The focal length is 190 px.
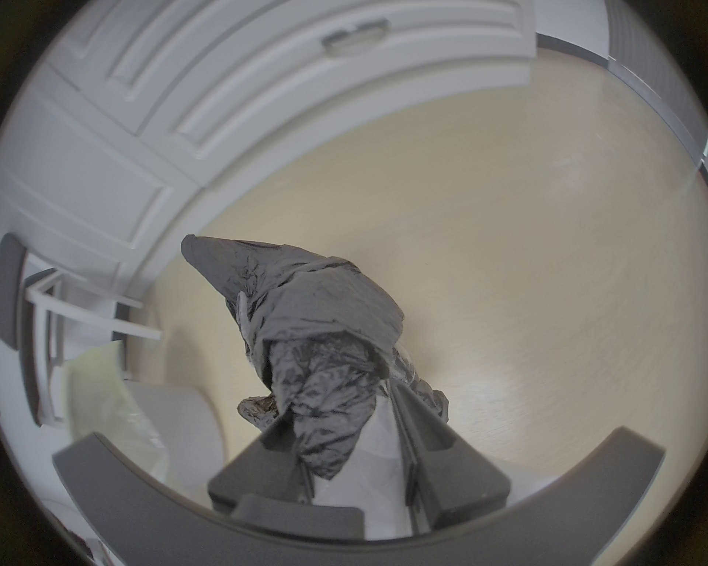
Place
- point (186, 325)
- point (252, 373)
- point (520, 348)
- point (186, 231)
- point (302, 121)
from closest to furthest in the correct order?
point (520, 348)
point (252, 373)
point (302, 121)
point (186, 325)
point (186, 231)

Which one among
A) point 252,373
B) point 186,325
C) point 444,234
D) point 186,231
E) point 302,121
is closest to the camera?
point 444,234

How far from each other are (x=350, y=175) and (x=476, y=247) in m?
0.207

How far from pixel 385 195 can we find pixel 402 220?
4.9cm

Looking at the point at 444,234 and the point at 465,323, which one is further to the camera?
the point at 444,234

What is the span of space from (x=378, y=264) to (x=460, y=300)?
9.4 centimetres

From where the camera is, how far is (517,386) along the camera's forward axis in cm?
12.8

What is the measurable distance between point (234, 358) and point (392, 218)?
11.67 inches

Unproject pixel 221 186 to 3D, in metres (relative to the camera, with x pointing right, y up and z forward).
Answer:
(-0.299, 0.219, 0.348)

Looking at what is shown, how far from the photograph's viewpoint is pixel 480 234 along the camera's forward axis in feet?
0.592

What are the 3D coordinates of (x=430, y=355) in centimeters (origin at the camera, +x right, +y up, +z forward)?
(7.2, -6.7, 16.6)

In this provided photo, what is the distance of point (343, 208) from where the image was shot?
254 mm

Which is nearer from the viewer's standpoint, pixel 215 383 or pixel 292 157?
pixel 215 383

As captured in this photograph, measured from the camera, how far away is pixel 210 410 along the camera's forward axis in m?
0.237

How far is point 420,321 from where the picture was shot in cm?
17.9

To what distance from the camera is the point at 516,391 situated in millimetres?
127

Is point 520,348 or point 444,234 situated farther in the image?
point 444,234

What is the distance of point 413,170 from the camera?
0.770 feet

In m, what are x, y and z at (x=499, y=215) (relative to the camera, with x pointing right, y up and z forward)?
(0.165, 0.077, 0.177)

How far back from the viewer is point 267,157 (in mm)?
327

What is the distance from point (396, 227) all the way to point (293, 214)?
6.57 inches

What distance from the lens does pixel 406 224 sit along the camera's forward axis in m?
0.214

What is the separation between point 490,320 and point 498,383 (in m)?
0.059
